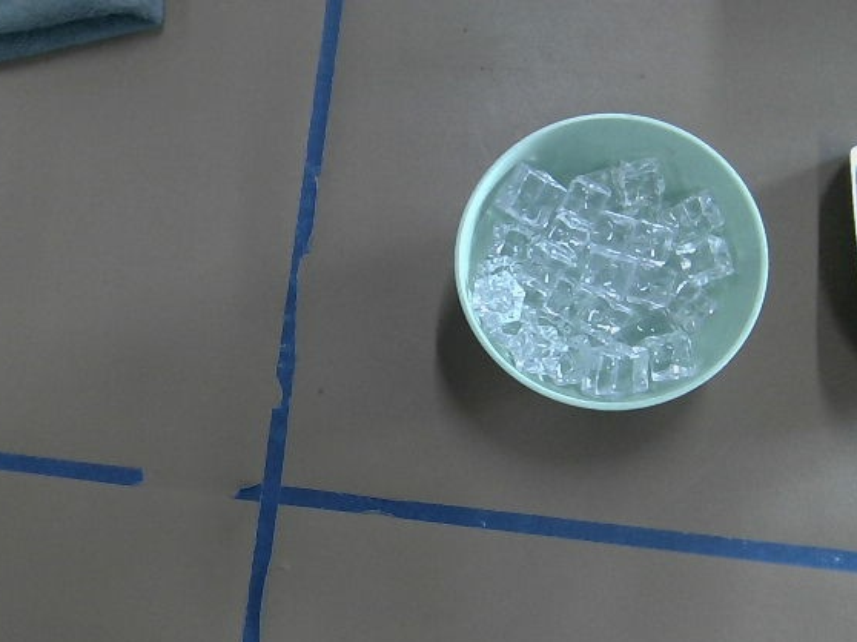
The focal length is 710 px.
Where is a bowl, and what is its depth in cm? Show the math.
Location: (573, 146)
Edge pixels: (455, 261), (767, 261)
Apparent size = 767 - 455 = 312 px
True size ≈ 13.7 cm
Distance from the camera = focal length × true size / apparent size = 710 × 13.7 / 312 = 31.2 cm
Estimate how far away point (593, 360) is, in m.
0.34
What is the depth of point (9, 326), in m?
0.41
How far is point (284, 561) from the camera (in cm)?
37.6
